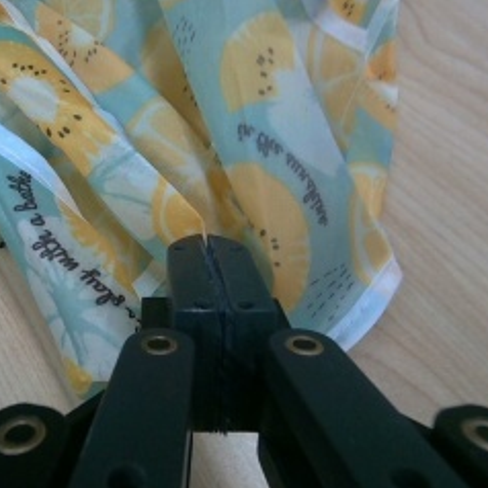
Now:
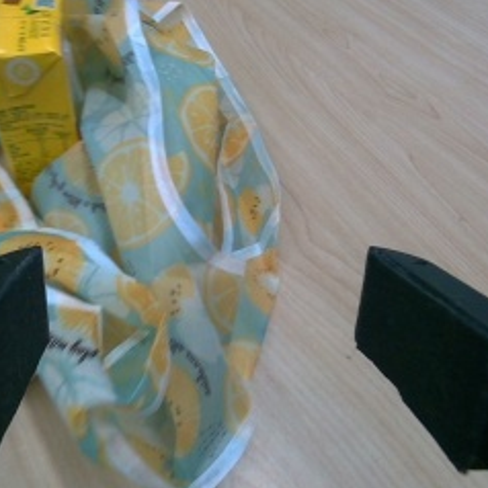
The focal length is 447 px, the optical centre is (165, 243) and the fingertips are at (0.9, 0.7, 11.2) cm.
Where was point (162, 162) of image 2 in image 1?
out of view
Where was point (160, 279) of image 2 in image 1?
[240, 37]
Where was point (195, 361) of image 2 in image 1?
[302, 170]
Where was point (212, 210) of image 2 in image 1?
out of view
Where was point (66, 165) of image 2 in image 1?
out of view
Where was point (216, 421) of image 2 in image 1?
[337, 266]
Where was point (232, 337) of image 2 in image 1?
[348, 157]
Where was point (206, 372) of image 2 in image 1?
[319, 188]
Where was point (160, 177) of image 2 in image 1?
out of view
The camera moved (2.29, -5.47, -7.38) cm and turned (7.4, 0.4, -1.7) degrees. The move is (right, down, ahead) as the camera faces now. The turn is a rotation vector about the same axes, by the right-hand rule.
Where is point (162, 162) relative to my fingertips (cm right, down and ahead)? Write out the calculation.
In image 1: out of view, so can't triangulate
Depth by eye ≈ 20.3 cm
Right of the camera = (x − centre x) × depth / focal length = (162 − 165) × 20.3 / 447 = -0.1 cm
Down from the camera = (y − centre y) × depth / focal length = (162 − 243) × 20.3 / 447 = -3.7 cm
Offset = (right, down, depth) − fingertips = (-0.1, -3.7, 20.3) − (0.9, 0.7, 11.2) = (-1.0, -4.4, 9.1) cm
If I closed now, would that point be between the fingertips? no
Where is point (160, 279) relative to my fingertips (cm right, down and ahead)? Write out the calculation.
In image 1: (240, 37)
Lens distortion: small
Without the rotation = (240, 37) rotated by (-7.4, -0.4, 1.7) degrees = (238, 106)
Shift in y = 106 − 279 = -173 px
Pixels from centre = 106 − 243 = -137 px
Depth = (focal length × move down − pixels from centre × move ahead) / shift = (447 × (-5.47) − (-137) × (-7.38)) / (-173) = (-2445.09 − 1011.06) / (-173) = -3456.15 / (-173) = 20.0 cm
Right of the camera = (x − centre x) × depth / focal length = (160 − 165) × 20.0 / 447 = -0.2 cm
Down from the camera = (y − centre y) × depth / focal length = (279 − 243) × 20.0 / 447 = 1.6 cm
Offset = (right, down, depth) − fingertips = (-0.2, 1.6, 20.0) − (0.9, 0.7, 11.2) = (-1.1, 0.9, 8.8) cm
If I closed now, would that point be between the fingertips? no
